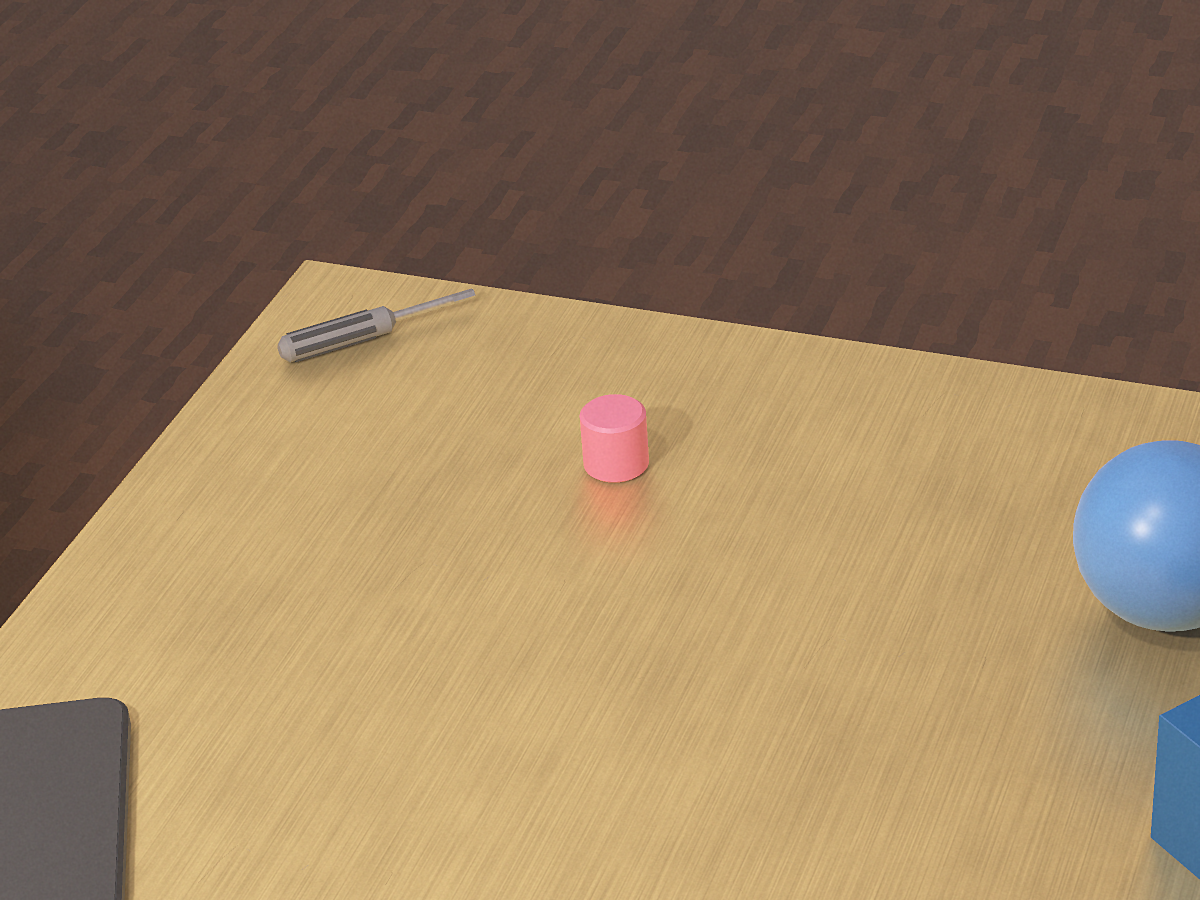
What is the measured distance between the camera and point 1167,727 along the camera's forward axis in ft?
2.866

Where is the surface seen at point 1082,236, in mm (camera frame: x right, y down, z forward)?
(433, -192, 2517)

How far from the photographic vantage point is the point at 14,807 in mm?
940

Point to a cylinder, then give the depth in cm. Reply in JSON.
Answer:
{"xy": [614, 438], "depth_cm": 106.7}

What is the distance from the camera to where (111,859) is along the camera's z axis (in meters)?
0.916

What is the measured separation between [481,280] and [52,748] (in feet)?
5.184

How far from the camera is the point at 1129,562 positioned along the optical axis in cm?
95.3

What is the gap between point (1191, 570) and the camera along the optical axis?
3.109ft

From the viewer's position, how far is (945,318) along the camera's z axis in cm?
242.3

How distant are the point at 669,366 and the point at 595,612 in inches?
6.29

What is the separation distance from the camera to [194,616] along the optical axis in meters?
1.030

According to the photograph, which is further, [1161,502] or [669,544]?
[669,544]

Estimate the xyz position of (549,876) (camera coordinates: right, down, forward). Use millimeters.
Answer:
(-16, 138, 909)

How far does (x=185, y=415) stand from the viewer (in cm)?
113.7

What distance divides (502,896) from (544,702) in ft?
0.312

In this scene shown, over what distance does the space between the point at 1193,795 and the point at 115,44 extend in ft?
7.370

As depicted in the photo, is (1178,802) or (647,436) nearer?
(1178,802)

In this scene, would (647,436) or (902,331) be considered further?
(902,331)
